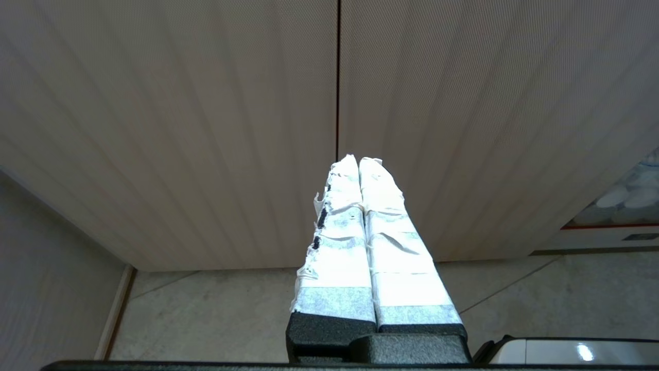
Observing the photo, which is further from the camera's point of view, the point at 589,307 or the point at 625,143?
the point at 589,307

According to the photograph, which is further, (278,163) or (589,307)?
(589,307)

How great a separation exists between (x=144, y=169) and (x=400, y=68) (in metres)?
0.338

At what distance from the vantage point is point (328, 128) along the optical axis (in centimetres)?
37.8

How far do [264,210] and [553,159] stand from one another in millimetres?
414

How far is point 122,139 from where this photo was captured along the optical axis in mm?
385

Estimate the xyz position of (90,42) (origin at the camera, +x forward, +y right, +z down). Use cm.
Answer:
(28.5, -20.6, -12.8)

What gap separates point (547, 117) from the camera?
14.87 inches

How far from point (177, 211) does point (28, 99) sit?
231 mm

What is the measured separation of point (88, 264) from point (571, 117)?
0.812m

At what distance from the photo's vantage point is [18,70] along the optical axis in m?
0.307

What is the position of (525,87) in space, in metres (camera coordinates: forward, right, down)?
(0.342, 0.201, -0.107)

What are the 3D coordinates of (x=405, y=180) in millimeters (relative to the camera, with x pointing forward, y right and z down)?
(471, 106, -15)

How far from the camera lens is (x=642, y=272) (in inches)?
30.00

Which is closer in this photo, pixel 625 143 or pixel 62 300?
pixel 625 143

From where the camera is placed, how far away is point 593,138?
41.1 cm

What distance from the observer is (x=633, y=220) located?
2.386 feet

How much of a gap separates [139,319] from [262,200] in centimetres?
45.4

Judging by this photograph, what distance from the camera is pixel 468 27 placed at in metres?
0.285

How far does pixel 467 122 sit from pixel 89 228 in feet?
1.983

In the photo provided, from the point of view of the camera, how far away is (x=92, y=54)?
0.966 ft

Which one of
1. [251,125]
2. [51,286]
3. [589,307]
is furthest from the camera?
[589,307]

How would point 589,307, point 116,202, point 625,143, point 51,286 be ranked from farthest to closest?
point 589,307 > point 51,286 > point 116,202 > point 625,143
